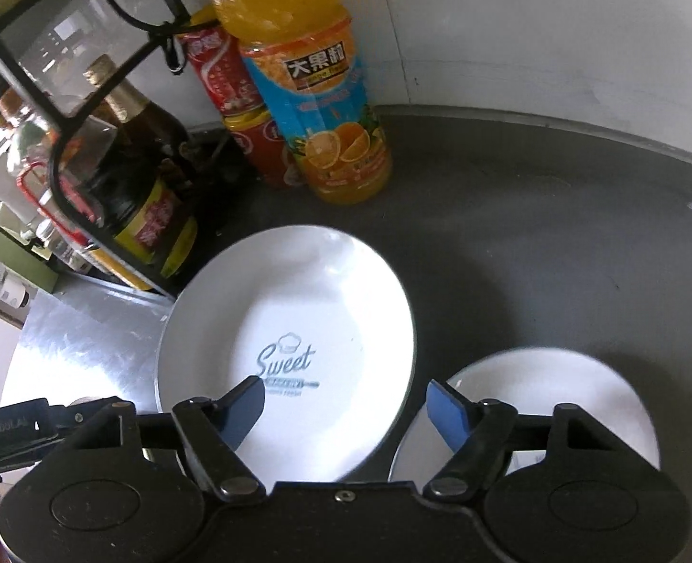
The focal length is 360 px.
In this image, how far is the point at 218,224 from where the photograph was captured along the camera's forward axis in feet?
1.14

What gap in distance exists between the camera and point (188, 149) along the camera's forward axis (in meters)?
0.31

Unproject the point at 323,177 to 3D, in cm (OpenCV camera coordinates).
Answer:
(-1.8, -8.6, 28.5)

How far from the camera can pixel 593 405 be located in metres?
0.17

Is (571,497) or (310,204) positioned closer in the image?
(571,497)

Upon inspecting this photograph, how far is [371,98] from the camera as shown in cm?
30.1

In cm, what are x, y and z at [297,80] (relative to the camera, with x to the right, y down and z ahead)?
(-3.0, -12.9, 20.1)

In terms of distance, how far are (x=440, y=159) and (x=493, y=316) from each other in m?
0.16

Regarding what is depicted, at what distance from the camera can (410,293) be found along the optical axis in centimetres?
26.5

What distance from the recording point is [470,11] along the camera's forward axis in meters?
0.19

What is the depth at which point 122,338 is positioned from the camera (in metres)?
0.33

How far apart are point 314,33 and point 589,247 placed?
25.6 centimetres

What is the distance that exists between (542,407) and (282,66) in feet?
0.89

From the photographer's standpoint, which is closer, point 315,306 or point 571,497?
point 571,497

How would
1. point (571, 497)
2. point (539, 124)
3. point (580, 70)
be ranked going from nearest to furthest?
point (571, 497)
point (580, 70)
point (539, 124)

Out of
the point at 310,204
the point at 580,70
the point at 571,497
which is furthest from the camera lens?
the point at 310,204

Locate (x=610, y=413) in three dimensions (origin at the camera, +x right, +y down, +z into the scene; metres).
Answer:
(0.167, 0.080, 0.166)

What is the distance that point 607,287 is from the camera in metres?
0.22

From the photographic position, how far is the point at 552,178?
277mm

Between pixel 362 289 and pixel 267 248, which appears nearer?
pixel 362 289

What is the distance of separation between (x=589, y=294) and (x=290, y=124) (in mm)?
256

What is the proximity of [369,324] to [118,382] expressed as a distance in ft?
0.89

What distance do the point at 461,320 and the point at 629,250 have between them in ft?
0.54
